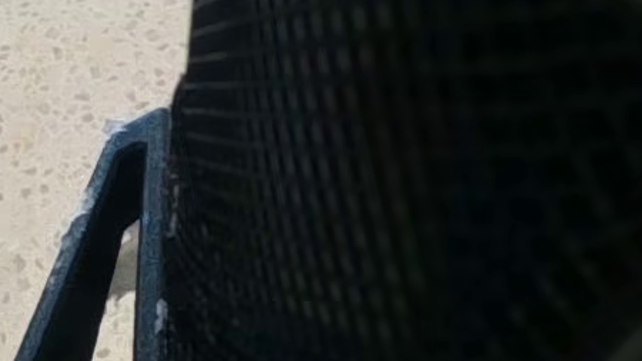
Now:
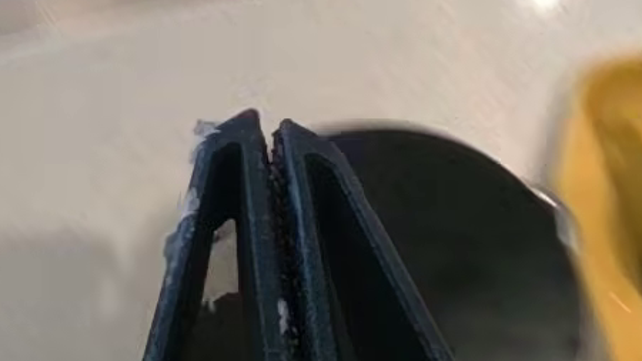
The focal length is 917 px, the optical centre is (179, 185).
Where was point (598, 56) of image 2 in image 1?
out of view
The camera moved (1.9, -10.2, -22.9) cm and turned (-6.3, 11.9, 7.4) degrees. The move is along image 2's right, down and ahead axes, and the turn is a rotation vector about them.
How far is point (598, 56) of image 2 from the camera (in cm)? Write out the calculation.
In image 1: out of view, so can't triangulate
Depth ≈ 50.1 cm
